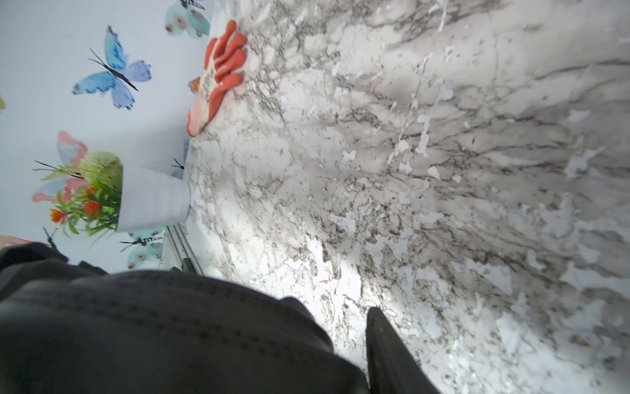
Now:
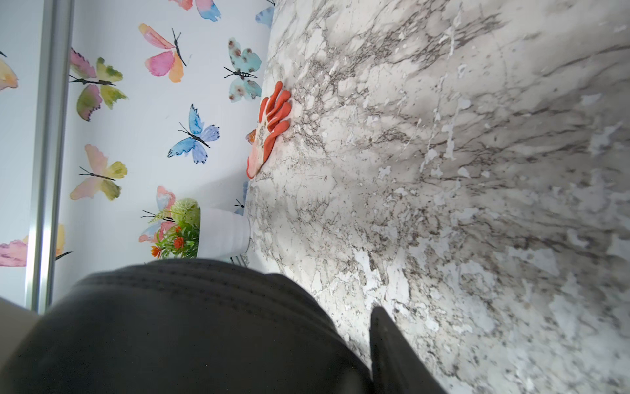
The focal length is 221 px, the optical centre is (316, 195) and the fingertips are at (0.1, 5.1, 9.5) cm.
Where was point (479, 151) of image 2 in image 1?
[454, 152]
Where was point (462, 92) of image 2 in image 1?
[446, 79]
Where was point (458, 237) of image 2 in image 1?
[418, 241]
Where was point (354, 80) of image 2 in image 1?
[325, 38]
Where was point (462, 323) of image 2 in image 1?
[411, 327]
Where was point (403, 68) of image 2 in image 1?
[384, 35]
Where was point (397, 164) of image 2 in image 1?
[363, 150]
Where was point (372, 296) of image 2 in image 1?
[322, 288]
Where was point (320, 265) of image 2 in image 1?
[268, 248]
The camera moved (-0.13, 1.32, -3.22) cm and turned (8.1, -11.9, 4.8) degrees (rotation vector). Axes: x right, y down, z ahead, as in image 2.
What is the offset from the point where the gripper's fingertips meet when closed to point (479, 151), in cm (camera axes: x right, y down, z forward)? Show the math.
Match in image 1: (454, 152)
Lens distortion: small
With the camera's turn undone = (454, 152) rotated by (-8.1, 11.9, -4.8) degrees = (520, 164)
Parallax in x = 520 - 479 = 41 px
Pixels from centre = 520 - 316 = 204 px
Depth = (focal length * move right - pixels from centre * move ahead) / parallax = (221 * (-0.13) - 204 * (-3.22)) / 41 = (-28.73 - (-656.88)) / 41 = 628.15 / 41 = 15.3 cm
Right of the camera ~ 11.3 cm
Down from the camera ~ -2.8 cm
From the fingertips = (right, down, depth) - fingertips = (11.3, -2.8, 15.3) - (0.1, 5.1, 9.5) = (11.2, -7.9, 5.8) cm
If I closed now, would that point be between the fingertips? no
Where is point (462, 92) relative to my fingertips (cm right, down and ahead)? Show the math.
Match in image 1: (446, 79)
Lens distortion: small
With the camera's turn undone = (446, 79) rotated by (-8.1, 11.9, -4.8) degrees = (494, 89)
Parallax in x = 494 - 462 = 32 px
Pixels from centre = 494 - 316 = 178 px
Depth = (focal length * move right - pixels from centre * move ahead) / parallax = (221 * (-0.13) - 178 * (-3.22)) / 32 = (-28.73 - (-573.16)) / 32 = 544.43 / 32 = 17.0 cm
Right of the camera ~ 11.3 cm
Down from the camera ~ -7.4 cm
From the fingertips = (right, down, depth) - fingertips = (11.3, -7.4, 17.0) - (0.1, 5.1, 9.5) = (11.2, -12.5, 7.5) cm
If I closed now, would that point be between the fingertips? no
